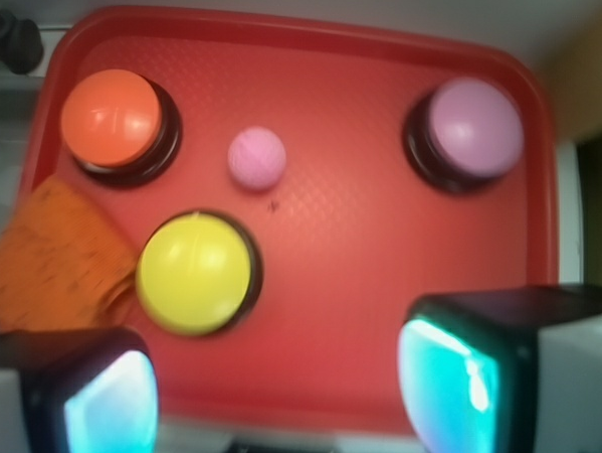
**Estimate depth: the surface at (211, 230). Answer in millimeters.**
About 206 mm.

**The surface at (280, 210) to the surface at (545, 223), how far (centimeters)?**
About 20.4 cm.

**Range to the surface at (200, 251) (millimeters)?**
About 201 mm.

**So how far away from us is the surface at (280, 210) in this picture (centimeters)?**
About 24.6 cm.

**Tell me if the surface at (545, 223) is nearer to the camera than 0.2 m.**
No.

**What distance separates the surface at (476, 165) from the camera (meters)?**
About 0.232 m.

